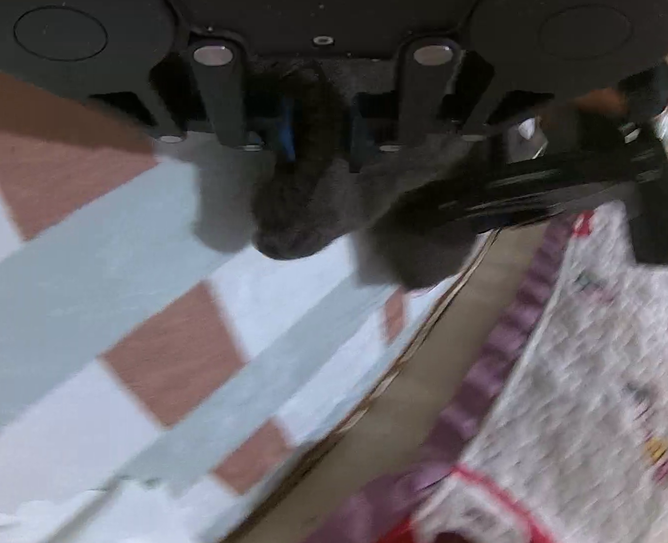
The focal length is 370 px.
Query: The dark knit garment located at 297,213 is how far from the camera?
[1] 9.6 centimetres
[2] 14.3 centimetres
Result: 2
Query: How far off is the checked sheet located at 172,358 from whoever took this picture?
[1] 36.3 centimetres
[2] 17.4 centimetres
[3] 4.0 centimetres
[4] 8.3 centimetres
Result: 2
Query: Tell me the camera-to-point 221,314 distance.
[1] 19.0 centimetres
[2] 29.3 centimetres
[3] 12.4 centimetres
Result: 1
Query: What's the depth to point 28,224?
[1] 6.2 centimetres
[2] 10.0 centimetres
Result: 2
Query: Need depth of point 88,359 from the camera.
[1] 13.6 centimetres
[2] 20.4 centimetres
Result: 1
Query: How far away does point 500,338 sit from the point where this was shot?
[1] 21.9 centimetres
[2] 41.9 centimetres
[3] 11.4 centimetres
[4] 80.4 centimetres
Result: 2
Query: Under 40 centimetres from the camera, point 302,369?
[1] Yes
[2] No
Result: 1
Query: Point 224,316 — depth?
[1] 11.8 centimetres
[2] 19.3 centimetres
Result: 2
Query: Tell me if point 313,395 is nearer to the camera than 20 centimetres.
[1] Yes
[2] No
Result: 2
